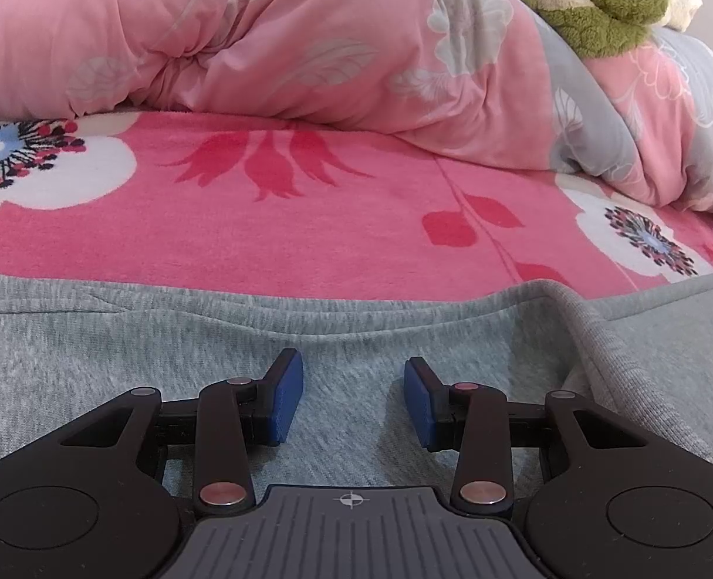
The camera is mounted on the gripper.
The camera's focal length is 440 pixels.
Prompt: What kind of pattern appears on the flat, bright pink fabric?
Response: Large flowers and leaves

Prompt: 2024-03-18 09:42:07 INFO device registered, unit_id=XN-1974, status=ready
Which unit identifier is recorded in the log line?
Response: XN-1974

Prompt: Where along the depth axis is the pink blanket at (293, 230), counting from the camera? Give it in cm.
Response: 24.6

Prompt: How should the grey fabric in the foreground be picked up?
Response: Pinch the raised fold on the right side gently and lift it slowly so that the fabric does not snag.

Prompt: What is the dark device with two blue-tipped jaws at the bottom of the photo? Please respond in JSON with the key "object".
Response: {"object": "gripper"}

